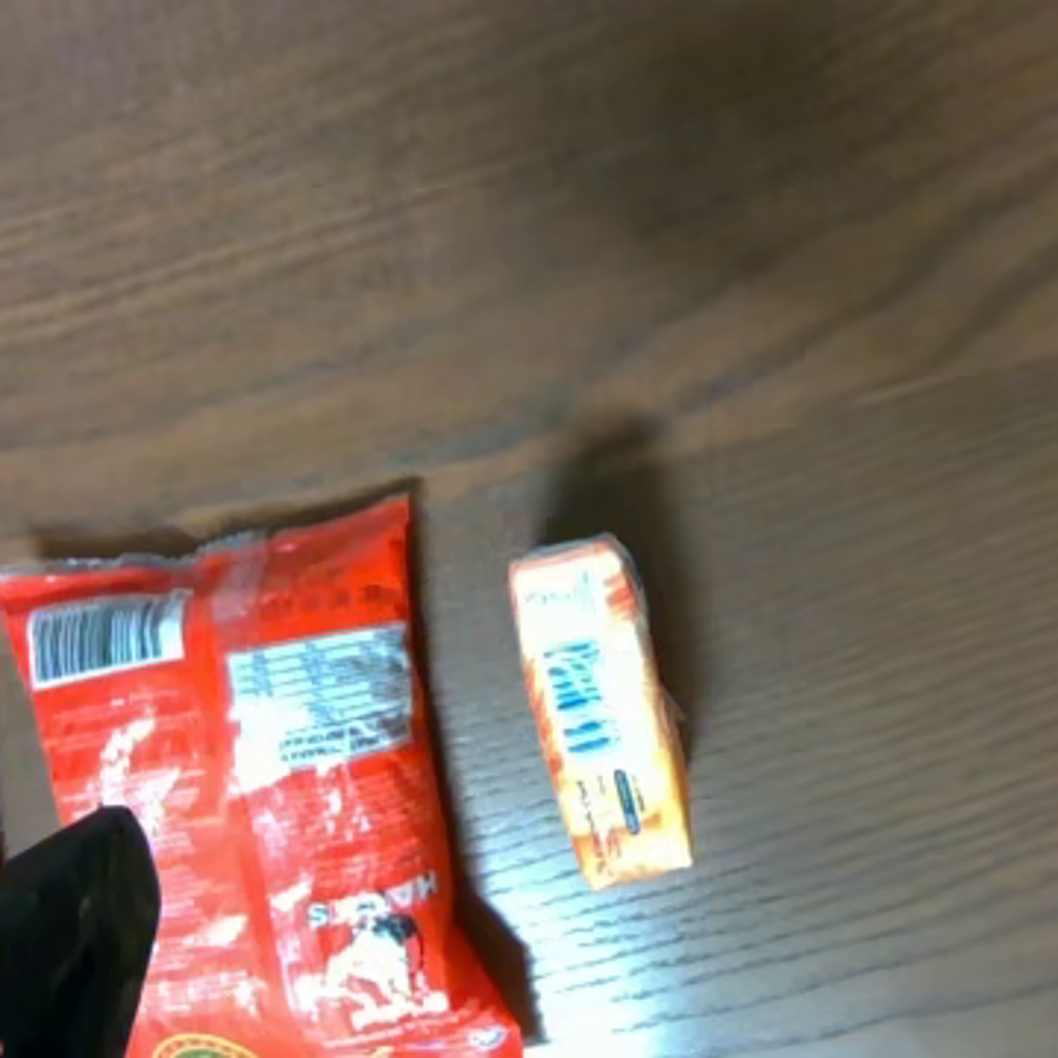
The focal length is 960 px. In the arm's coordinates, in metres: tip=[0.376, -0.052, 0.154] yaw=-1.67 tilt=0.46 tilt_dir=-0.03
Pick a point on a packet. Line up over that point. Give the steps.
Packet: pixel (595, 689)
Where the gripper would land: (629, 702)
Error right in the picture ≈ -0.007 m
Error up in the picture ≈ 0.002 m
Picture right, in the arm's axes = (cos(yaw), sin(yaw)) = (cos(-1.67), sin(-1.67)) = (-0.099, -0.995)
Picture up, in the arm's axes = (-sin(yaw), cos(yaw)) = (0.995, -0.099)
Move = error right * picture right + error up * picture up = -0.007 * (-0.099, -0.995) + 0.002 * (0.995, -0.099) = (0.003, 0.007) m
Target = tip + move = (0.376, -0.052) + (0.003, 0.007) = (0.379, -0.045) m
Distance to move = sqrt(0.003^2 + 0.007^2) = 0.008 m
Already lined up (within 0.02 m)? 0.008 < 0.02, so yes
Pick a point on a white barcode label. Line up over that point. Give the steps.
White barcode label: pixel (98, 636)
Where the gripper would land: (629, 702)
Error right in the picture ≈ -0.132 m
Error up in the picture ≈ 0.010 m
Picture right, in the arm's axes = (cos(yaw), sin(yaw)) = (cos(-1.67), sin(-1.67)) = (-0.099, -0.995)
Picture up, in the arm's axes = (-sin(yaw), cos(yaw)) = (0.995, -0.099)
Move = error right * picture right + error up * picture up = -0.132 * (-0.099, -0.995) + 0.010 * (0.995, -0.099) = (0.023, 0.130) m
Target = tip + move = (0.376, -0.052) + (0.023, 0.130) = (0.399, 0.078) m
Distance to move = sqrt(0.023^2 + 0.130^2) = 0.132 m
Already lined up (within 0.02 m)? 0.132 >= 0.02, so no
